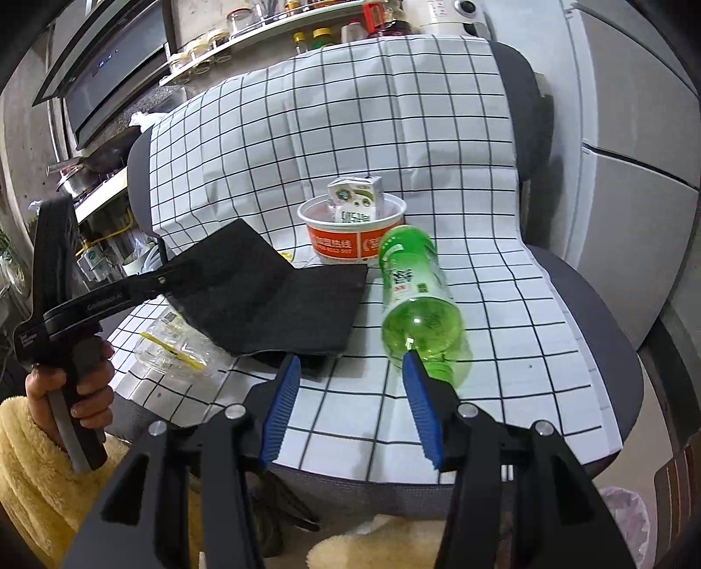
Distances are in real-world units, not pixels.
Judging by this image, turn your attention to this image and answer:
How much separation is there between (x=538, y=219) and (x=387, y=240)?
435mm

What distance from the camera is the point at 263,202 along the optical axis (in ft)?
1.332

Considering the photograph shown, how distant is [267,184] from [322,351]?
1.002 feet

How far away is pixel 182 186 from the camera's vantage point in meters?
0.399

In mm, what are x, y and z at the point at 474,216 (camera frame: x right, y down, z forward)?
(187, -120, 366)

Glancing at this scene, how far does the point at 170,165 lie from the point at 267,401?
1.724ft

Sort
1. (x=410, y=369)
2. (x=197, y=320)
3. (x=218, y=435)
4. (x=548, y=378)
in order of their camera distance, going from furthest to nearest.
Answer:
(x=197, y=320) > (x=548, y=378) > (x=410, y=369) > (x=218, y=435)

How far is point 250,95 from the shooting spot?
1.057 feet

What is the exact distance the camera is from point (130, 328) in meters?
0.335

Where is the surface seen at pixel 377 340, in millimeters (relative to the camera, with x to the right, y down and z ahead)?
(24, 40, 235)

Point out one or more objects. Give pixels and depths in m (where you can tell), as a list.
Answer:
- orange noodle bowl (350, 236): 0.309 m
- bin liner (621, 521)
- checked cloth (482, 262): 0.322 m
- black trash bag (272, 298): 0.286 m
- small carton (355, 205): 0.342 m
- grey fridge (635, 153)

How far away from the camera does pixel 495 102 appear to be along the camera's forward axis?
27.7cm

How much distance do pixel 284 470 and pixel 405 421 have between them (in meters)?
0.092

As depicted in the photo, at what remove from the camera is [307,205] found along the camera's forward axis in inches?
14.41

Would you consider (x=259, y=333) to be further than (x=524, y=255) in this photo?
No

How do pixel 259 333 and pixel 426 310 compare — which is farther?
pixel 259 333

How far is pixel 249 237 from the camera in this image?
0.298m

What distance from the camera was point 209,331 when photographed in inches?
9.16
